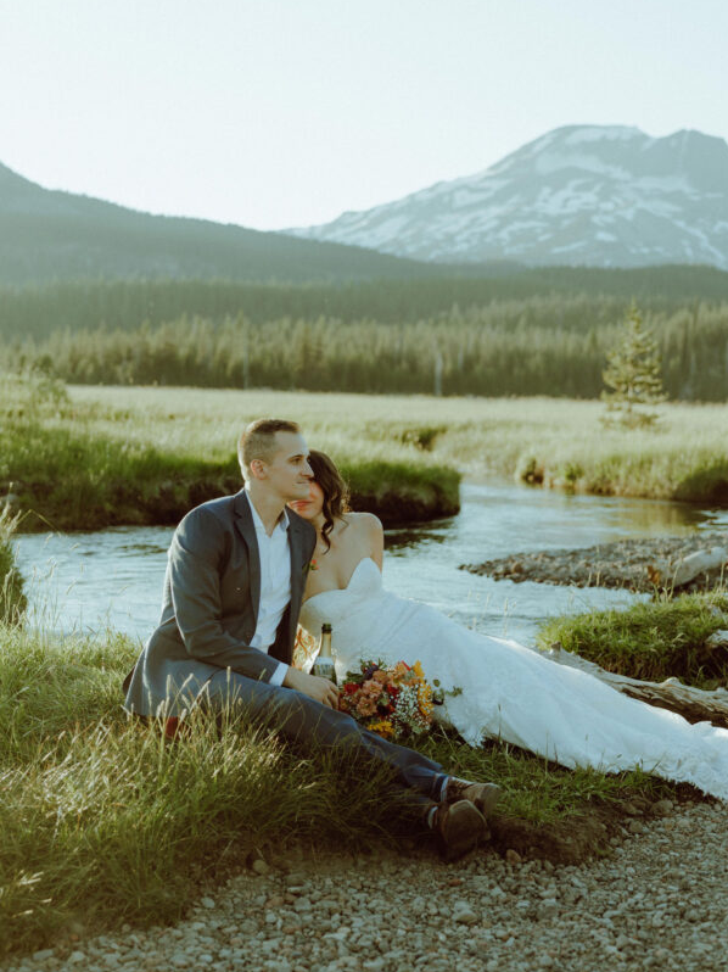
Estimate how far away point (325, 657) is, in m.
6.836
